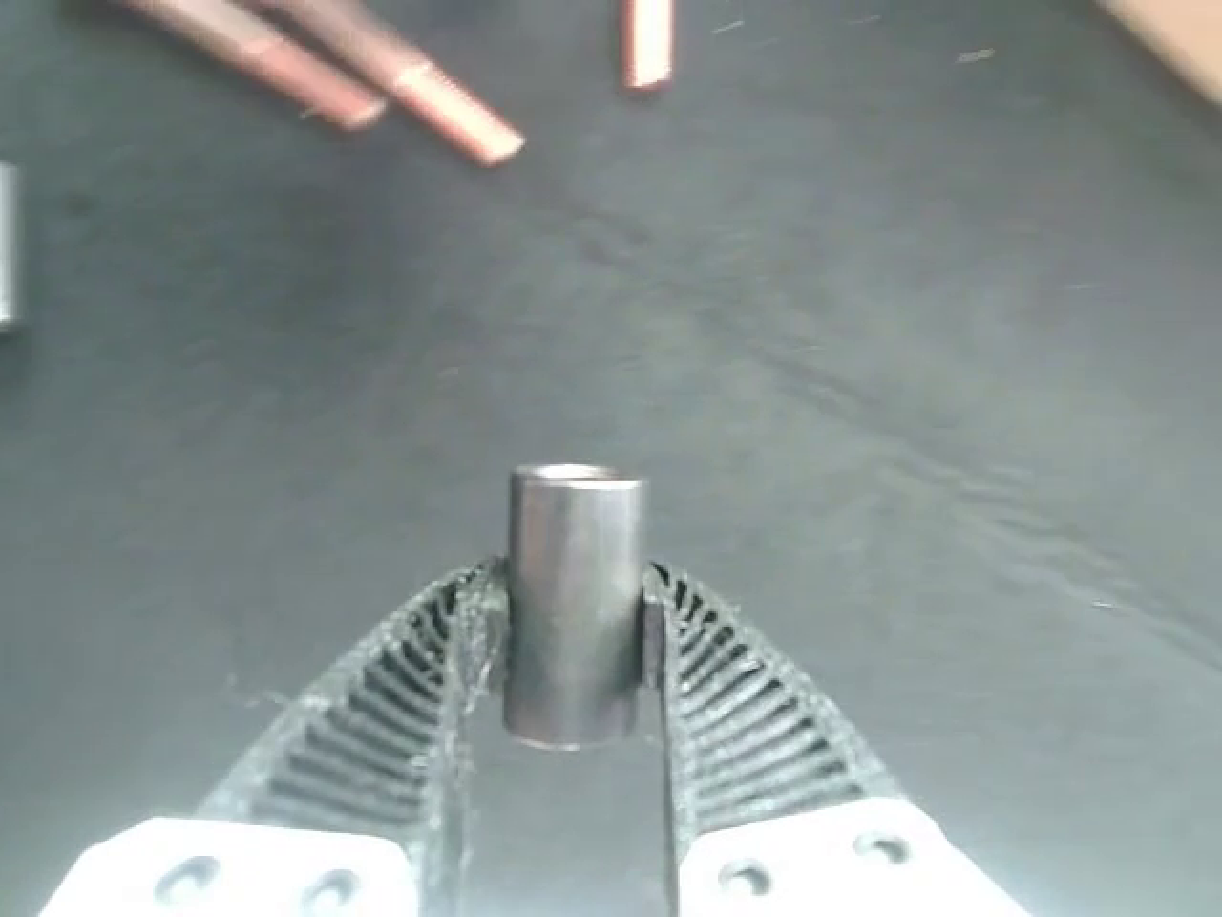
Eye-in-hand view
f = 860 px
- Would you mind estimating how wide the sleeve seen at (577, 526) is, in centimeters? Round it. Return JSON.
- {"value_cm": 2}
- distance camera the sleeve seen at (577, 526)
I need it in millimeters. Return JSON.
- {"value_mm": 118}
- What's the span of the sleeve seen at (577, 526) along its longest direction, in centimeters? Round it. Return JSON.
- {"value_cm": 4}
